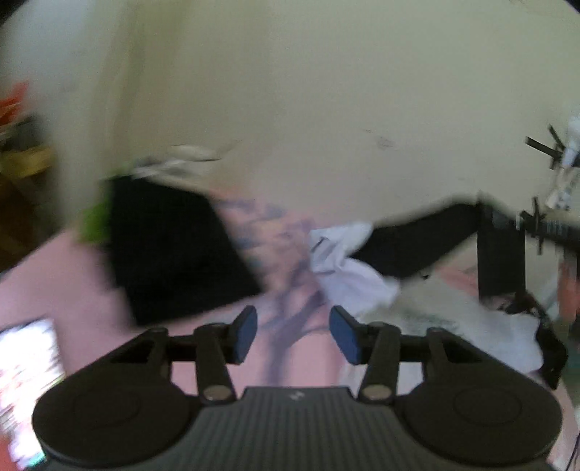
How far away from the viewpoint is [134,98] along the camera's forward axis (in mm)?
398

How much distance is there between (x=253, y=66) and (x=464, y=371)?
1.608 ft

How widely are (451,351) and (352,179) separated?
450 mm

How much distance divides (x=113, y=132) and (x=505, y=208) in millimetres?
885

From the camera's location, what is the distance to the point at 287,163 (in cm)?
48.2

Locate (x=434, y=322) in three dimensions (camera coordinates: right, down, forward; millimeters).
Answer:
(261, 138, 457)

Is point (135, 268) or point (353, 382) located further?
point (353, 382)

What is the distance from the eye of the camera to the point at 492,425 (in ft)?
0.129

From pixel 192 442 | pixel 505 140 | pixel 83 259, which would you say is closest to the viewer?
pixel 192 442

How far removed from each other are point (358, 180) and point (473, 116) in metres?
0.278

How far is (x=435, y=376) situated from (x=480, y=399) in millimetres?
16

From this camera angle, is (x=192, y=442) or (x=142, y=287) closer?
(x=192, y=442)

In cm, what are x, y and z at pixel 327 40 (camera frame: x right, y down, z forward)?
(5.0, -35.3, 35.2)

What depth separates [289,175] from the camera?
19.47 inches

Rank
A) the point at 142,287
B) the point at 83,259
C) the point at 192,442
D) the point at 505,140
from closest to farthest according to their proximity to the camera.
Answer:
the point at 192,442
the point at 142,287
the point at 83,259
the point at 505,140

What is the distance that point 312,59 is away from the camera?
37.3cm

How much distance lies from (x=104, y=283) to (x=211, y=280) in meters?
0.136

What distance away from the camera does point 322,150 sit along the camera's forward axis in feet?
1.527

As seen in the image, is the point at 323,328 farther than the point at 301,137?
No

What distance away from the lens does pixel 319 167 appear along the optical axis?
0.484m

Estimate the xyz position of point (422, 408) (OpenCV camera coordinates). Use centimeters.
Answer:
(2.9, 3.7, 5.1)

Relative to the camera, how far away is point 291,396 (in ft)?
0.192

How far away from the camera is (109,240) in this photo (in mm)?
235
